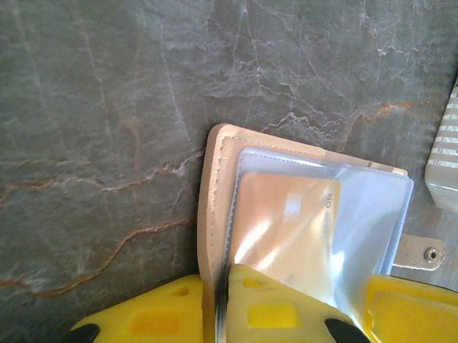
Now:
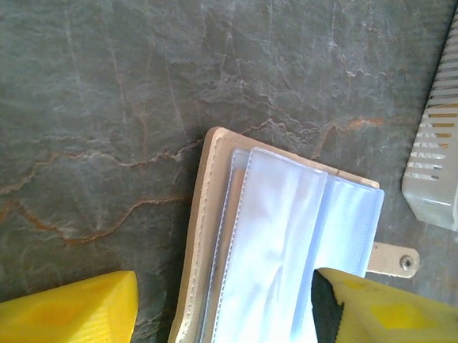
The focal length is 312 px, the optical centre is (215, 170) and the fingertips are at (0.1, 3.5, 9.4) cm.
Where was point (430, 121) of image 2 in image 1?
out of view
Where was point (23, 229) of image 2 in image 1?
out of view
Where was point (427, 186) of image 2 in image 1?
[450, 173]
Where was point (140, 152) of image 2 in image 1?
[131, 170]
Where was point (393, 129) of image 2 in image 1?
[420, 112]
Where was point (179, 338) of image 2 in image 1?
out of view
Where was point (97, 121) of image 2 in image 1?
[69, 135]
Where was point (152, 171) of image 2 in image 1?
[148, 192]
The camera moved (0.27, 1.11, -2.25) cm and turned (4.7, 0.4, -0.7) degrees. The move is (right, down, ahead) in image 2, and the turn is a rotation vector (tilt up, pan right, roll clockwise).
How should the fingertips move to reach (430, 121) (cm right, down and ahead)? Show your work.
Same point in image 1: out of view, so can't triangulate
Depth by eye ≈ 26.8 cm
Right of the camera ≈ 18.7 cm
Down from the camera ≈ -4.3 cm
From the fingertips = (right, down, depth) - fingertips = (18.7, -4.3, 26.8) - (0.1, 3.5, 9.4) = (18.6, -7.8, 17.4) cm
Between the fingers? no
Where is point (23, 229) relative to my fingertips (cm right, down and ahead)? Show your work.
Same point in image 1: out of view, so can't triangulate
Depth by eye ≈ 7.5 cm
Right of the camera = (x - centre x) * depth / focal length = (23 - 215) * 7.5 / 312 = -4.6 cm
Down from the camera = (y - centre y) * depth / focal length = (229 - 170) * 7.5 / 312 = 1.4 cm
From the fingertips = (right, down, depth) - fingertips = (-4.6, 1.4, 7.5) - (0.1, 3.5, 9.4) = (-4.7, -2.1, -1.9) cm
Between the fingers? no
